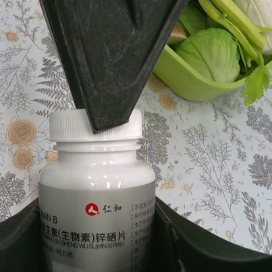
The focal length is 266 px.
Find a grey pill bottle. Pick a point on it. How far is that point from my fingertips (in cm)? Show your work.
Where the fingertips would meet: at (99, 198), depth ~ 14.9 cm
Grey pill bottle: at (96, 230), depth ~ 9.5 cm
Forward = object depth - fingertip depth = 9.5 - 14.9 = -5.4 cm
Right of the fingertips ~ -0.1 cm
Down from the fingertips ~ 0.4 cm
Total distance = sqrt(forward**2 + right**2 + down**2) = sqrt((-5.4)**2 + (-0.1)**2 + 0.4**2) = 5.4 cm
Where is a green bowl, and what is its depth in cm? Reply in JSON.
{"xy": [188, 82], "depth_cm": 38.8}
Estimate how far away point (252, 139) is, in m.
0.44
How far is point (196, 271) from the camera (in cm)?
6.8
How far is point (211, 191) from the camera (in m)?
0.40
